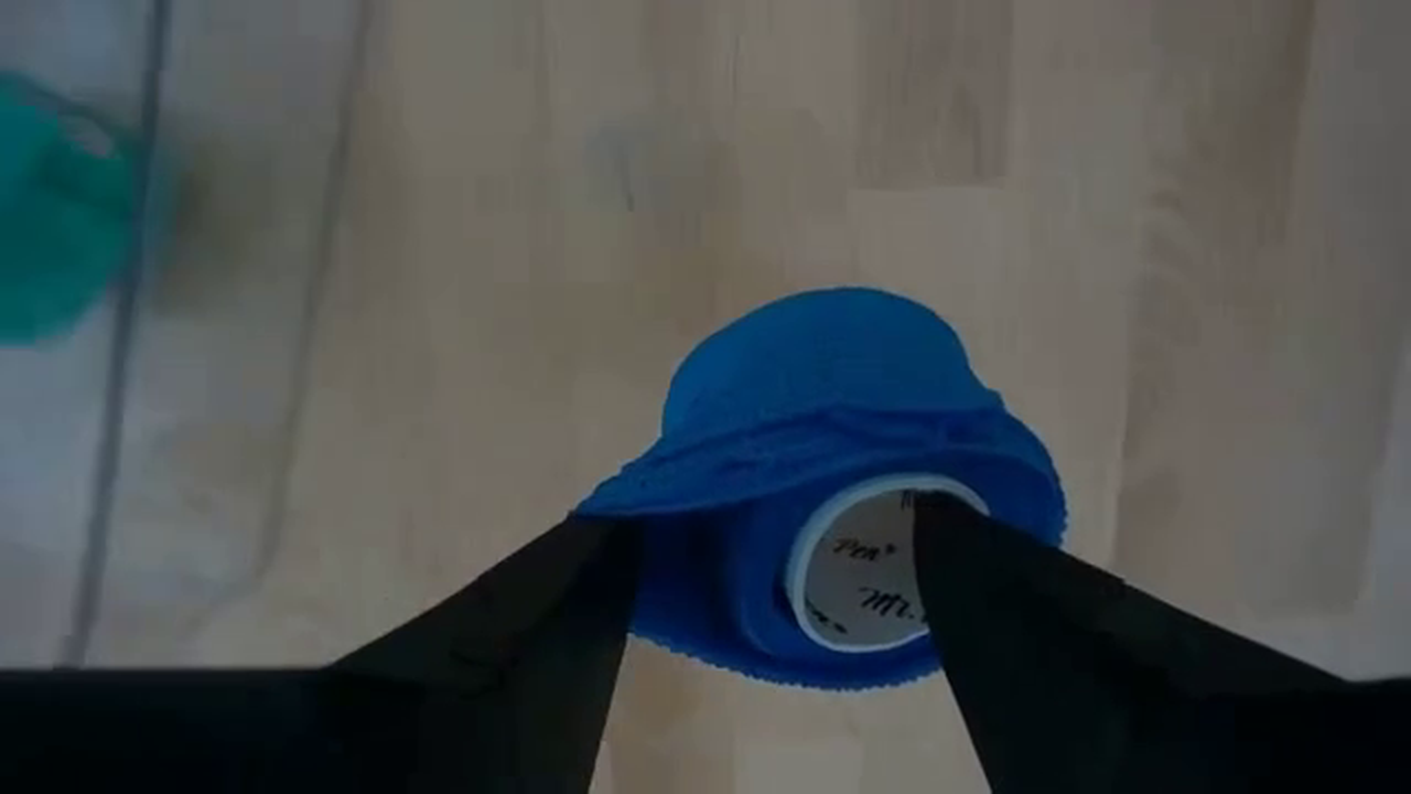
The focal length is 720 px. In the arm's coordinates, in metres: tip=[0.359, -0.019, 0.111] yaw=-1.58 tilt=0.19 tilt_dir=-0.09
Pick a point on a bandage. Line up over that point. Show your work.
Bandage: pixel (827, 497)
Spot straight below the gripper: (775, 527)
Error right in the picture ≈ 0.005 m
Error up in the picture ≈ 0.009 m
Picture right, in the arm's axes = (cos(yaw), sin(yaw)) = (cos(-1.58), sin(-1.58)) = (-0.009, -1.000)
Picture up, in the arm's axes = (-sin(yaw), cos(yaw)) = (1.000, -0.009)
Move = error right × picture right + error up × picture up = 0.005 × (-0.009, -1.000) + 0.009 × (1.000, -0.009) = (0.009, -0.005) m
Goal = tip + move = (0.359, -0.019) + (0.009, -0.005) = (0.368, -0.024) m
Distance to move = √(0.009² + (-0.005)²) = 0.010 m
Lined up before the move (within 0.02 m)? 0.010 < 0.02, so yes
